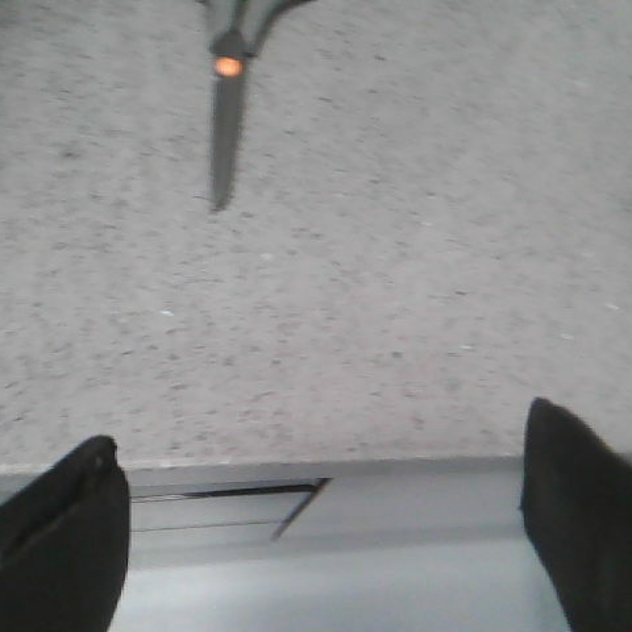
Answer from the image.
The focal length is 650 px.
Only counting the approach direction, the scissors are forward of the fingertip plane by 27.5cm.
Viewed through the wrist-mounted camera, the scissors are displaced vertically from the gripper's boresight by 8.7cm up.
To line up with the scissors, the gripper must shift left.
